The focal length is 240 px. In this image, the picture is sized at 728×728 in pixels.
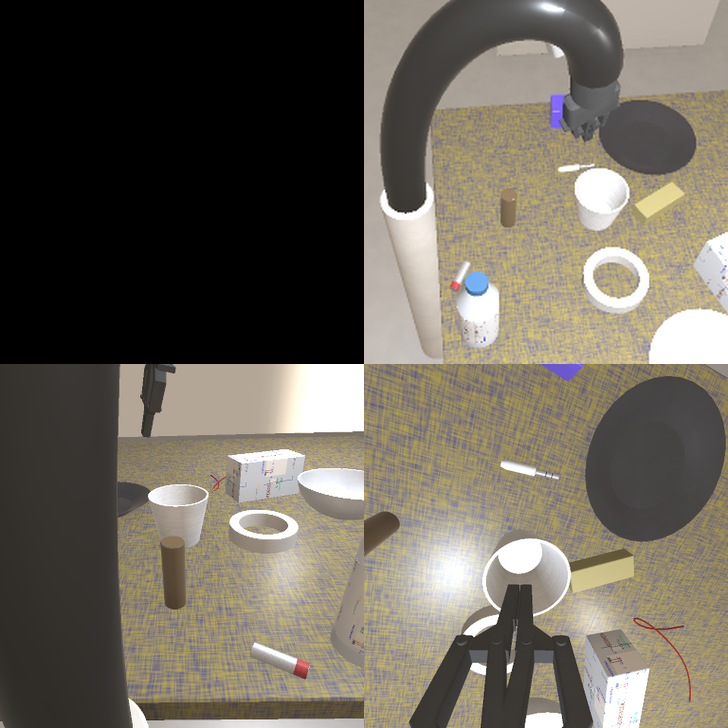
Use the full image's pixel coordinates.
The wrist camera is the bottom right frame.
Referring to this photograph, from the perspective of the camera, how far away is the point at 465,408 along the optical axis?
0.243 metres

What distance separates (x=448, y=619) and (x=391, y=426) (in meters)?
0.236

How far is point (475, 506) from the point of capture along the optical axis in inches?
10.96

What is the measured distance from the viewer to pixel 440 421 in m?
0.242

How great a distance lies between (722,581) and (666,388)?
0.331 m

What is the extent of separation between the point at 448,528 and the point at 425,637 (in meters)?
0.162

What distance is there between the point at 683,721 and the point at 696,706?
0.049m

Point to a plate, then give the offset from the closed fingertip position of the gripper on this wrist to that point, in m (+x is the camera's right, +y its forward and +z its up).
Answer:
(655, 459), offset (0.155, 0.162, 0.137)

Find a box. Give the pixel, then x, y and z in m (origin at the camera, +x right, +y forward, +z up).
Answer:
(614, 680), at (0.092, 0.317, -0.181)

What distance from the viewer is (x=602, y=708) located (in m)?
0.344

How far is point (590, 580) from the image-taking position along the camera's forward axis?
317 mm

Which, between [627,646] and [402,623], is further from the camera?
[627,646]

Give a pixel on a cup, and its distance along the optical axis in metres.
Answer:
[527,570], 0.318 metres

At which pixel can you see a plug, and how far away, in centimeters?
[527,469], 26.6 centimeters

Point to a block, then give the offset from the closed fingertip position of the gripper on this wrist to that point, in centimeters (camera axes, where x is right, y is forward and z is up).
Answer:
[600, 569], offset (8.9, 17.5, -0.6)

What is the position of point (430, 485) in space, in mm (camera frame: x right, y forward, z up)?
(-127, 261, 67)

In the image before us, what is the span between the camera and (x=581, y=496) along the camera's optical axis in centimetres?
30.2

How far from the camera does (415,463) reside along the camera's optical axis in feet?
0.821

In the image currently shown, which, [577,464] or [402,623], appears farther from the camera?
[402,623]

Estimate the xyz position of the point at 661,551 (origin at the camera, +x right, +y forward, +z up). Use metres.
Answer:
(0.175, 0.359, -0.009)

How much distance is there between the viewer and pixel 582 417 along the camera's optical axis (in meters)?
0.269
